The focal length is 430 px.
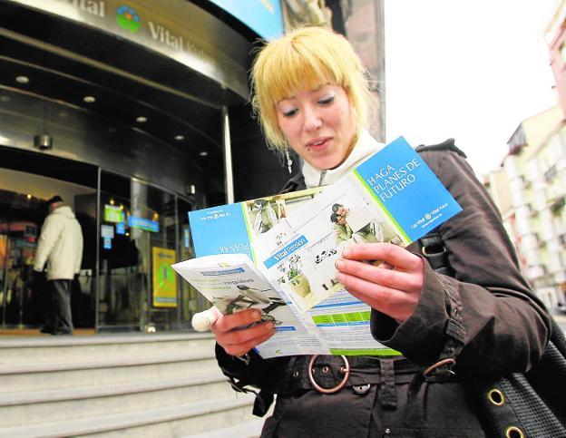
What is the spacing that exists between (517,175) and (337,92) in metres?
41.4

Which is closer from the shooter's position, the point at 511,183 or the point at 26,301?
the point at 26,301

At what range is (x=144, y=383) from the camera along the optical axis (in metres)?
3.44

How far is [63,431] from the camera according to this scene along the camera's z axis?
2.70 m

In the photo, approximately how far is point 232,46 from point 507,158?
3741 centimetres

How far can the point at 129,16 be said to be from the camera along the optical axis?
509 cm

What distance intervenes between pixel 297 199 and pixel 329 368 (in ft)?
1.22

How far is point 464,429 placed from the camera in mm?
737

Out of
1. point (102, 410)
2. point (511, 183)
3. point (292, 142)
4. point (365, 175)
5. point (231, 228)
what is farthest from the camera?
point (511, 183)

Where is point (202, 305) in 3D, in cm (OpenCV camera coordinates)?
(-149, 160, 809)

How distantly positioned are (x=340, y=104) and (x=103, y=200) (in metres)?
6.89

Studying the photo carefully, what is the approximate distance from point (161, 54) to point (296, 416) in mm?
5265

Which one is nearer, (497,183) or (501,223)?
(501,223)

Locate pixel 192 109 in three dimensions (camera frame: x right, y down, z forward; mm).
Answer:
(-1418, -1725, 6836)

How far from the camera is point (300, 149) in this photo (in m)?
1.15

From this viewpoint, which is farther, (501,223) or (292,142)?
(292,142)

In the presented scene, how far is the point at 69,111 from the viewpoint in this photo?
671cm

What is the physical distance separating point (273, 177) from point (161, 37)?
2.49 meters

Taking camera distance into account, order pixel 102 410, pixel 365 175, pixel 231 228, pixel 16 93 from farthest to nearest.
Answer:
pixel 16 93 > pixel 102 410 > pixel 231 228 > pixel 365 175

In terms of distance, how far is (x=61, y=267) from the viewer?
5836 mm

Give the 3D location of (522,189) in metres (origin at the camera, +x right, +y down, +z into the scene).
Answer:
(20.81, -2.53, 37.88)

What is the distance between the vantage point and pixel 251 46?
6.25 metres

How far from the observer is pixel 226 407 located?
3.49 m
